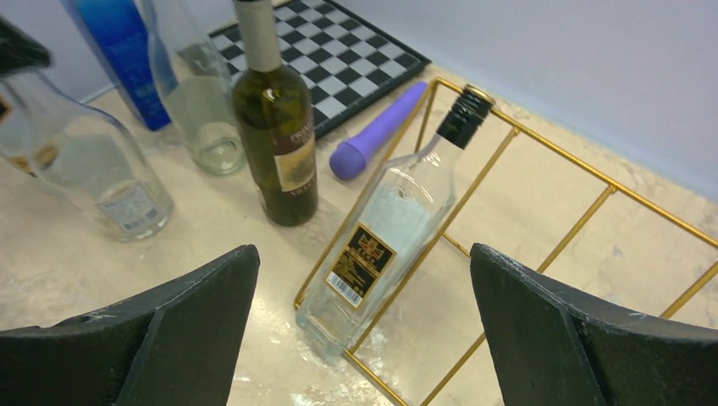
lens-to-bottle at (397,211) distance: 12.1 inches.
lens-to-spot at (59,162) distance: 13.1 inches.
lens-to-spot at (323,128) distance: 21.4 inches.
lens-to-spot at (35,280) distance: 16.4 inches.
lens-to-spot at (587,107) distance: 23.3 inches.
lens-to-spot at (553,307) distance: 3.4 inches.
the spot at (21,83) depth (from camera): 11.2 inches.
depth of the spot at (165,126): 21.8 inches.
